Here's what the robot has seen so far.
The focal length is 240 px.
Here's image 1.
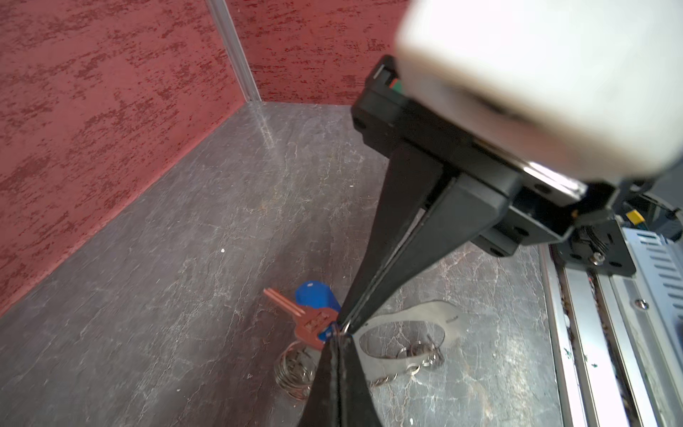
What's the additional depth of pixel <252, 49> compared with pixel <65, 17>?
Pixel <252, 49> is 29.5 cm farther back.
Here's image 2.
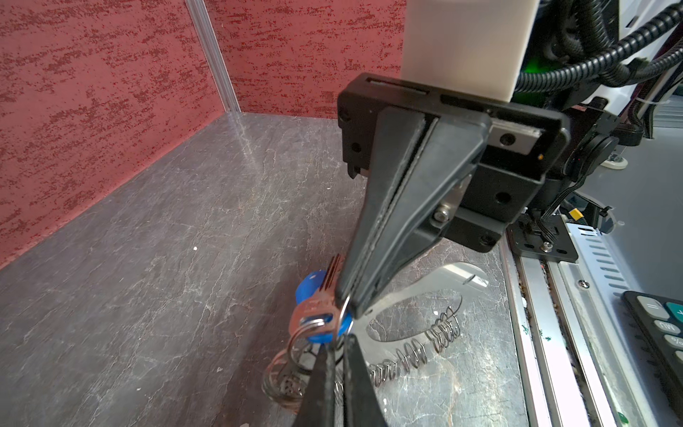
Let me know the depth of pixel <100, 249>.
That's 38.1 cm.
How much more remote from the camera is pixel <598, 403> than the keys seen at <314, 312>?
My estimate is 11.7 cm.
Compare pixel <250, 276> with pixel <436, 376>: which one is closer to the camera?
That's pixel <436, 376>.
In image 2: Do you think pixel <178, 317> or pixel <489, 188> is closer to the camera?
Pixel <489, 188> is the nearer one.
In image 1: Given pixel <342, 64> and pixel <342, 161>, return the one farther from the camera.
It would be pixel <342, 64>.
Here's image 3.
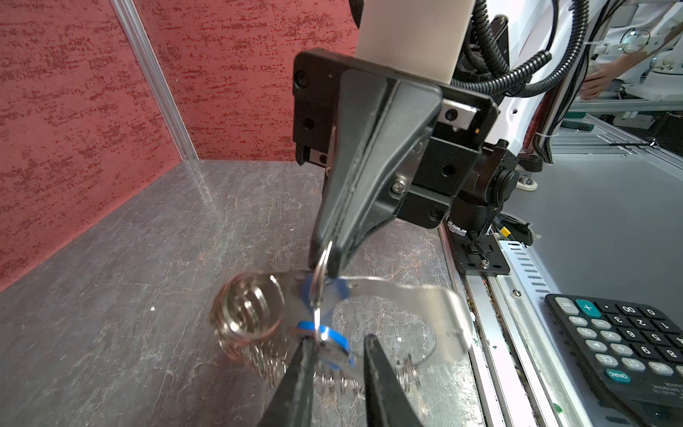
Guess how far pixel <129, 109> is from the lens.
Close to 61.0 cm.
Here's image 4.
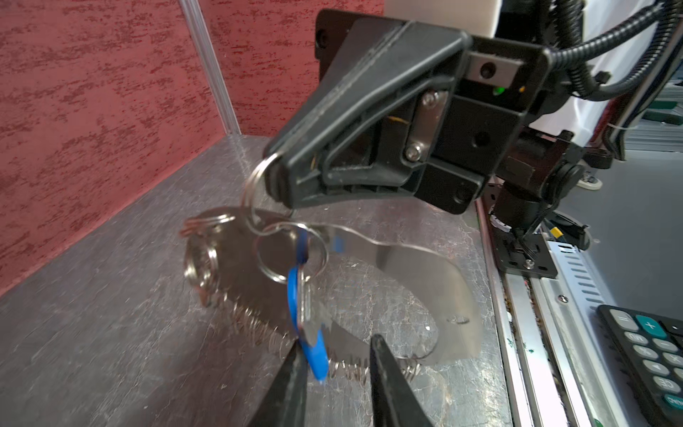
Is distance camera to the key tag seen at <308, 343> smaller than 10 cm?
yes
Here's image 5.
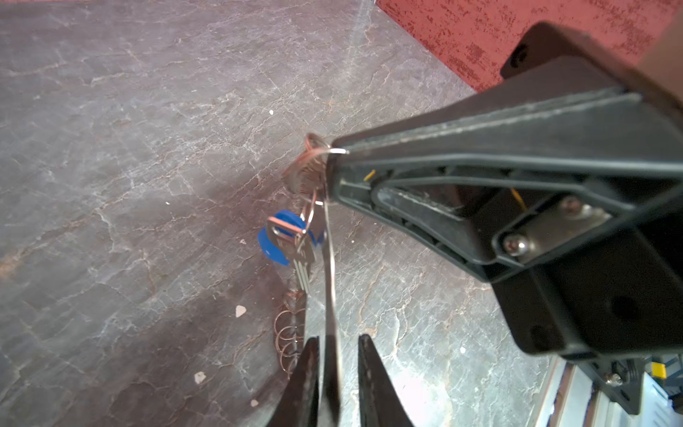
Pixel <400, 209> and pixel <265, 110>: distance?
roughly 30.5 cm
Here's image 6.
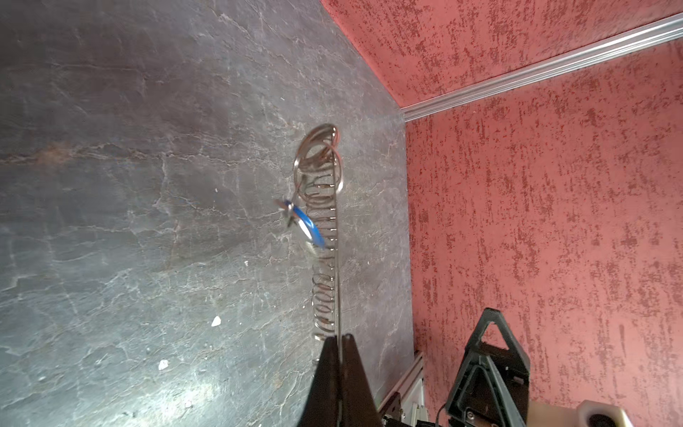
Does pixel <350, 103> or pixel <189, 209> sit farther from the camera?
My answer is pixel <350, 103>.
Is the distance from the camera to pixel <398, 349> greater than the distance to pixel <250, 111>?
yes
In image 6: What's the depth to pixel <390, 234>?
61.2 cm or so.
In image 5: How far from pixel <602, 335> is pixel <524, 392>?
Best guess: 23.4 cm.
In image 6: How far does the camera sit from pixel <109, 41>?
Somewhere near 18.4 cm.
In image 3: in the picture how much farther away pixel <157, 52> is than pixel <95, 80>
About 10.8 cm further away.
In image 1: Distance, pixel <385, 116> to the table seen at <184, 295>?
Straight line: 36.6 cm.
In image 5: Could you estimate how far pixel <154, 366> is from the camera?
Approximately 17.2 cm.
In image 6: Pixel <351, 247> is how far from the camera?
About 45.1 cm.
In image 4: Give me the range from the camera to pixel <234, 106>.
About 79.1 cm from the camera.
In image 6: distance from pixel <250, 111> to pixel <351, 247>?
Roughly 27.2 cm in a straight line.
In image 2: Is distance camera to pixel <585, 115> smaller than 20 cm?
no
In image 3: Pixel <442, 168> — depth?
Pixel <442, 168> sits about 12.7 cm away.
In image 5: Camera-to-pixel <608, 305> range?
It's about 6.9 cm away.
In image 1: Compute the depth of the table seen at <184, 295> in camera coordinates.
Approximately 33.6 cm.
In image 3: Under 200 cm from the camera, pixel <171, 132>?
yes
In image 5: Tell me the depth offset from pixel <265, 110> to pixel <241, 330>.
Roughly -13.1 cm.
